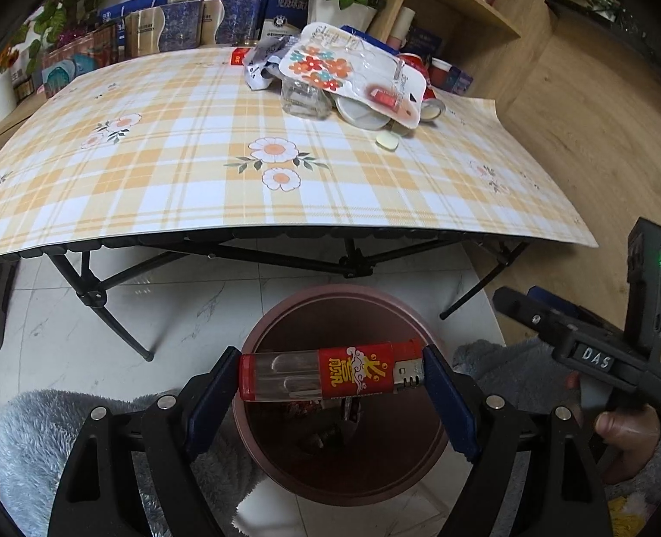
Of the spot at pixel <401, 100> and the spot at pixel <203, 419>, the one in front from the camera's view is the spot at pixel <203, 419>.
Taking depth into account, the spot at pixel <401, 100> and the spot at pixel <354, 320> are 291 mm apart.
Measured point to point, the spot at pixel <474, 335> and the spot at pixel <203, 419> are 873 mm apart.
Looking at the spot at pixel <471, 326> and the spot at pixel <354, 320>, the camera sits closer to the spot at pixel <354, 320>.
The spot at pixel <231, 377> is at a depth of 97 mm.
